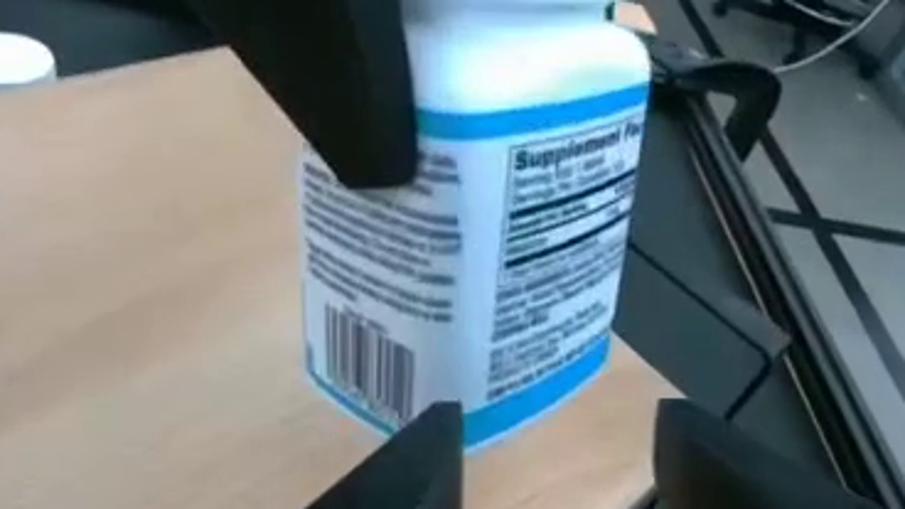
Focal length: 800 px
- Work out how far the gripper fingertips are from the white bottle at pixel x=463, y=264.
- My estimate: 26 millimetres.
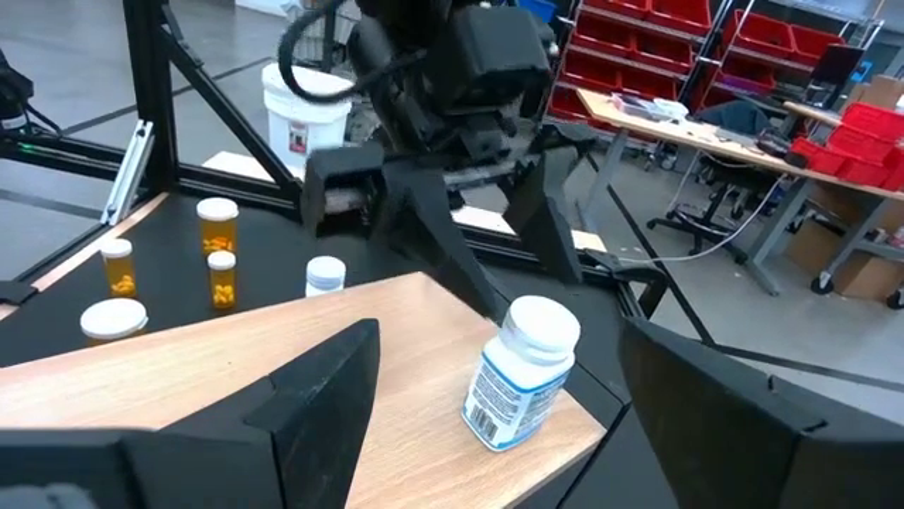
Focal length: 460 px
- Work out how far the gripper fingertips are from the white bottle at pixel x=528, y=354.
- My estimate: 132 millimetres.
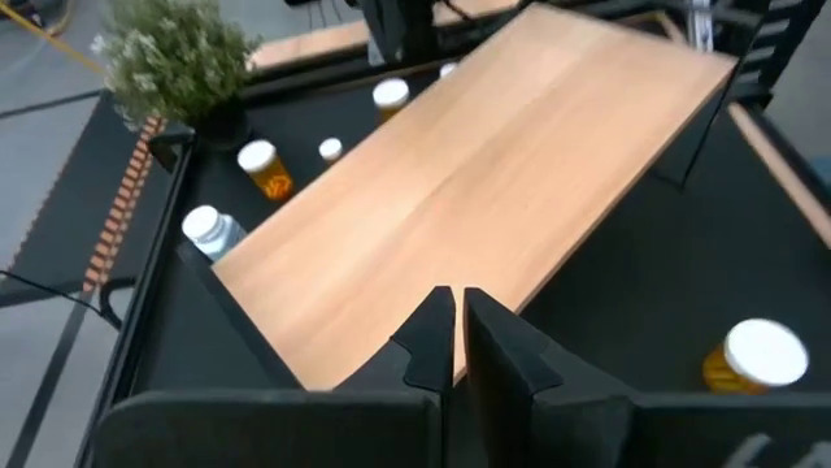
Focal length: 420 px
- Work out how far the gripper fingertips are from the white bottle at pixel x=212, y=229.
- My estimate: 399 millimetres.
